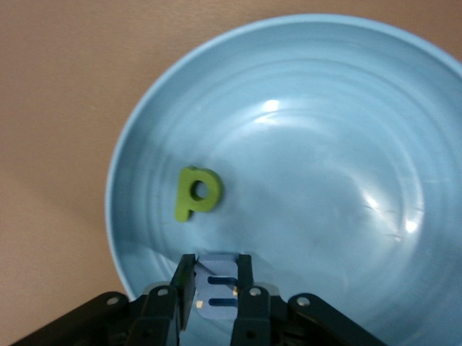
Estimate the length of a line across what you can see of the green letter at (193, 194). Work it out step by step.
True size ≈ 2.4 cm
Edge pixels: (178, 193), (219, 198)
Apparent size = √((219 - 178)² + (198 - 193)²) = 41 px
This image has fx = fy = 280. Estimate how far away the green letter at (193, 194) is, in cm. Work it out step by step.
Depth = focal length × true size / apparent size = 280 × 2.4 / 41 = 16.4 cm
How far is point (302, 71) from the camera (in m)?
0.137
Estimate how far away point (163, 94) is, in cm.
13.4
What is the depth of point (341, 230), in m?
0.155
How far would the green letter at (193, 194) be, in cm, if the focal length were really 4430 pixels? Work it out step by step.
Depth = focal length × true size / apparent size = 4430 × 2.4 / 41 = 259.3 cm
